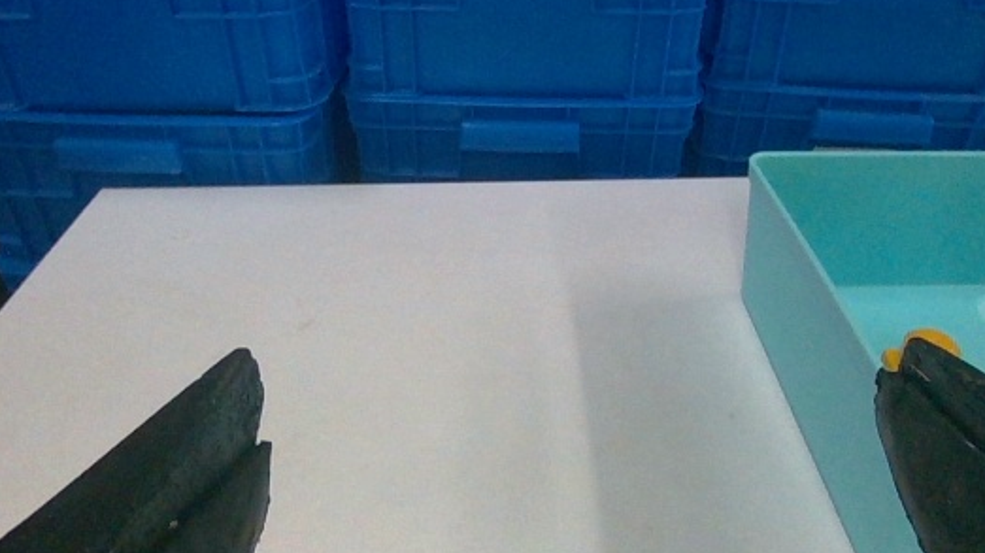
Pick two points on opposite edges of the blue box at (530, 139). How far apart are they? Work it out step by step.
True size ≈ 29.3 cm
Edges: (356, 135), (684, 143)
Size in pixels = sqrt((684 - 356)^2 + (143 - 135)^2) = 328 px
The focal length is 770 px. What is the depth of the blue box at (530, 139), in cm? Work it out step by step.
Distance from the camera = focal length * true size / size in pixels = 770 * 29.3 / 328 = 68.8 cm
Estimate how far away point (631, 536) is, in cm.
35.3
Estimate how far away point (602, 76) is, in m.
0.65
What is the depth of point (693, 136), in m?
0.74
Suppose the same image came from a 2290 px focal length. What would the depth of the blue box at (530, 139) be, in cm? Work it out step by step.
Distance from the camera = focal length * true size / size in pixels = 2290 * 29.3 / 328 = 204.6 cm
